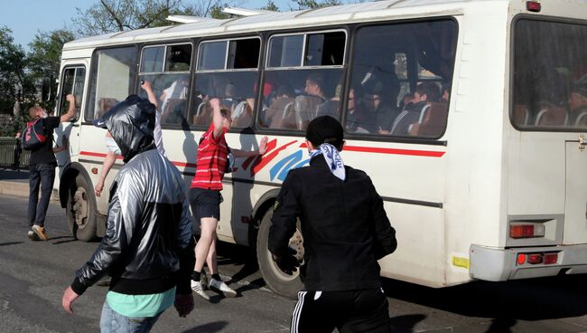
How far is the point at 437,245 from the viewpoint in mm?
7227

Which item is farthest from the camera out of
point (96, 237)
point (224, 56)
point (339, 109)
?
point (96, 237)

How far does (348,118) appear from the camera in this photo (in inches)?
327

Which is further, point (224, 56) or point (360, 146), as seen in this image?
point (224, 56)

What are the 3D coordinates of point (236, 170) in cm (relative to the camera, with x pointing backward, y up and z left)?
(-938, -4, 63)

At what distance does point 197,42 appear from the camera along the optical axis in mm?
10281

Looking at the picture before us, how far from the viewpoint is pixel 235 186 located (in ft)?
30.8

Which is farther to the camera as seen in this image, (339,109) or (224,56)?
(224,56)

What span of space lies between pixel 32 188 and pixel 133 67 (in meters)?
2.27

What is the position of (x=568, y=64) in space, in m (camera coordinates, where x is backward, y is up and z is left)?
(-7.39, 0.89, -2.40)

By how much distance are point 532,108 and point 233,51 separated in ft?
12.7

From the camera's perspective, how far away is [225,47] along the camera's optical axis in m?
9.89

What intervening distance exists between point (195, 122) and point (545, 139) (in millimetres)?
4514

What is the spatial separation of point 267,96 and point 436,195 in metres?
2.73

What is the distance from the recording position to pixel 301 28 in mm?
8898

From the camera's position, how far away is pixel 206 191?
27.7 feet

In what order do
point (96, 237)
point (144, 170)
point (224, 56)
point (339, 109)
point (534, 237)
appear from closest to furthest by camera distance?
1. point (144, 170)
2. point (534, 237)
3. point (339, 109)
4. point (224, 56)
5. point (96, 237)

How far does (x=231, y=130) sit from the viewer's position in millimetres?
9664

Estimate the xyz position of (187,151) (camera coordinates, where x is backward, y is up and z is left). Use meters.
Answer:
(-10.16, 0.18, 1.27)

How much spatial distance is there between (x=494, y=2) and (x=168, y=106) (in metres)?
4.93

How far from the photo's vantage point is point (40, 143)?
37.6ft

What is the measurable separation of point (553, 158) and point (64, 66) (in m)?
8.23

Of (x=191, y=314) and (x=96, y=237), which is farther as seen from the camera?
(x=96, y=237)
